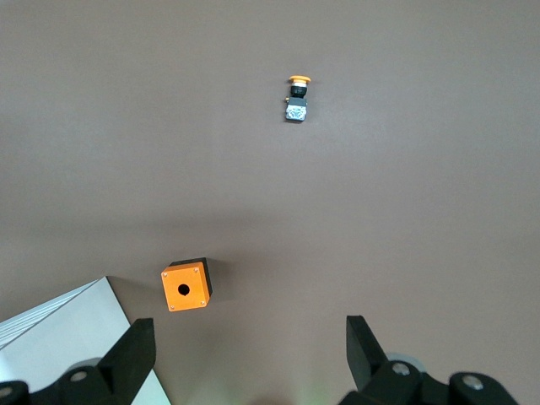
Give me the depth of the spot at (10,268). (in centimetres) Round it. 67 cm.
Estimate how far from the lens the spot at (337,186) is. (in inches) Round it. The spot at (337,186) sits about 25 in away.
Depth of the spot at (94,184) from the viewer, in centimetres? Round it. Estimated at 64 cm.
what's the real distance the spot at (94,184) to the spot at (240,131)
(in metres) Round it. Best guess: 0.31 m.
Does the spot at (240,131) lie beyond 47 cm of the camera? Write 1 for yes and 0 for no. 1
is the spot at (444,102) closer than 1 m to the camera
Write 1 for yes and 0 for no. 1
